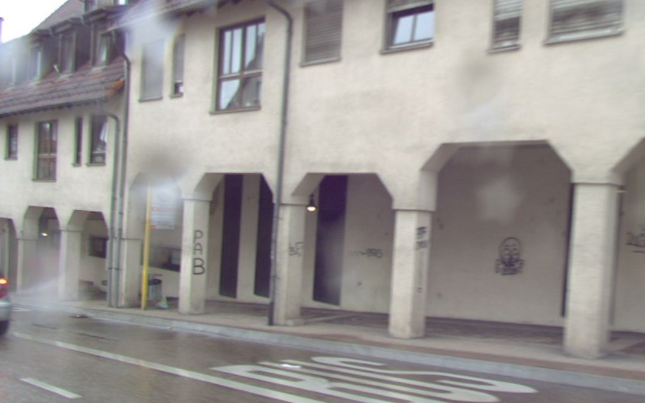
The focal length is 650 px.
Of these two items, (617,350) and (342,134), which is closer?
(617,350)

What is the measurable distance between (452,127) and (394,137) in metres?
1.31

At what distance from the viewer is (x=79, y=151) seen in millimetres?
21671

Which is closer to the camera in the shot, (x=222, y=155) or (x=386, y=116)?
(x=386, y=116)

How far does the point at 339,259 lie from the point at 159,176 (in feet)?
17.8

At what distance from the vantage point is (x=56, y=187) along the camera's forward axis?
22.5 meters

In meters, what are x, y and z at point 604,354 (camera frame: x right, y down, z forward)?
(3.99, 2.10, 8.65)

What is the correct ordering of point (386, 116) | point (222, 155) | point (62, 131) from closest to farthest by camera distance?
point (386, 116), point (222, 155), point (62, 131)

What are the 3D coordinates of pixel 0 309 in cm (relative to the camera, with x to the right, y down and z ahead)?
(-544, 183, 1190)

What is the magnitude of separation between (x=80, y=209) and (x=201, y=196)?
6.32 m

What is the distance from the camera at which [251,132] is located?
14757mm

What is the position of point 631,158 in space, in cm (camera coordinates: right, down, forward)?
(429, -59, 855)

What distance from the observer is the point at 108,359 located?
18.5 meters

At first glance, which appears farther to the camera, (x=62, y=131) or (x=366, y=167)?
(x=62, y=131)

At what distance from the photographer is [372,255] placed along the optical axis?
52.2 ft

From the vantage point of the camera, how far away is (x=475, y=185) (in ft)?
45.2

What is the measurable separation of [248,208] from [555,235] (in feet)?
33.1

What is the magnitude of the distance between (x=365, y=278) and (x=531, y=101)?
753 cm

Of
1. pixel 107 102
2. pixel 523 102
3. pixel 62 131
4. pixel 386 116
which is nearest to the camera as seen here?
pixel 523 102

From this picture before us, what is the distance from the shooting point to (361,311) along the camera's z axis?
16.1 metres

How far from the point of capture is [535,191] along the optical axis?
12.7 meters

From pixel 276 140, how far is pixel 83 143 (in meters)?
9.36

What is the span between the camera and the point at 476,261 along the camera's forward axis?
13.6 meters
